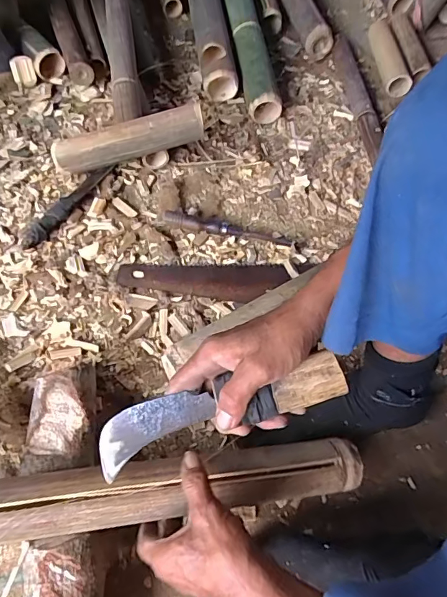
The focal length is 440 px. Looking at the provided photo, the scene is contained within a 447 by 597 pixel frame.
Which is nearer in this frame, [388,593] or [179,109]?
[388,593]

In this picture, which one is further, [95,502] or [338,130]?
[338,130]

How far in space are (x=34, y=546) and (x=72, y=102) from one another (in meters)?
0.811

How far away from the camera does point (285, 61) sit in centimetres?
104.8

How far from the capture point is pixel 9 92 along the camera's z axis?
2.975 feet

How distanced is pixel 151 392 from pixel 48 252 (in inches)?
11.35

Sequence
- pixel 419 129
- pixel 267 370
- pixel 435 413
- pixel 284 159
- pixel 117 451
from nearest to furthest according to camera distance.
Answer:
pixel 419 129, pixel 267 370, pixel 117 451, pixel 435 413, pixel 284 159

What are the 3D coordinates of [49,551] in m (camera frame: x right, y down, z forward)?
(-0.168, 0.245, 0.433)

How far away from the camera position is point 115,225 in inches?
28.77

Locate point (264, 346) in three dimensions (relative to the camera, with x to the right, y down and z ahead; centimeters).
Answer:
(3.4, 4.0, 37.5)

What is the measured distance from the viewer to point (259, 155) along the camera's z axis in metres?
0.837

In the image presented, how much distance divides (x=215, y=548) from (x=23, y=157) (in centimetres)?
73.0

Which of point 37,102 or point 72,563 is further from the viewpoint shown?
point 37,102

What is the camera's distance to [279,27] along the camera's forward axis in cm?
108.0

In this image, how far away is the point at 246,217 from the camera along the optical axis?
2.528 ft

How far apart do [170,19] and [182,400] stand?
1072 millimetres

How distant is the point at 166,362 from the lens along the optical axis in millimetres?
573

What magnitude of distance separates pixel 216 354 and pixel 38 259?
423 millimetres

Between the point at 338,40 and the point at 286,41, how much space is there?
0.125 metres

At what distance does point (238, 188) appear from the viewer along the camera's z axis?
80.5 cm

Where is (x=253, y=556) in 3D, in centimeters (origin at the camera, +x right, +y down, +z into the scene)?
(2.4, 20.8, 36.4)

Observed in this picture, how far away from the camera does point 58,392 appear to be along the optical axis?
0.516 metres

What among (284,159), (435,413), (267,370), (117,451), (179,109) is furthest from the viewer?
(284,159)
